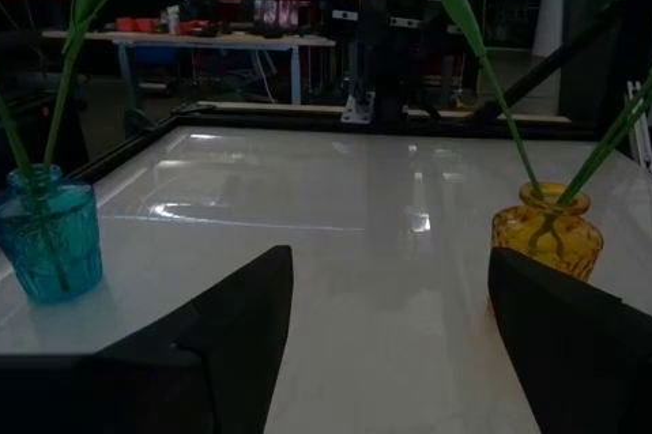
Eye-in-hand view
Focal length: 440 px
Question: Suppose someone exchanges the positions of the yellow vase at [542, 229] and the blue vase at [41, 215]; where would the blue vase at [41, 215] sit relative to the yellow vase at [542, 229] in the photo, left or right?
Answer: right

Question: Sweeping your eyes right to left across the picture, which one do you see second, the yellow vase at [542, 229] or the blue vase at [41, 215]?
Answer: the blue vase

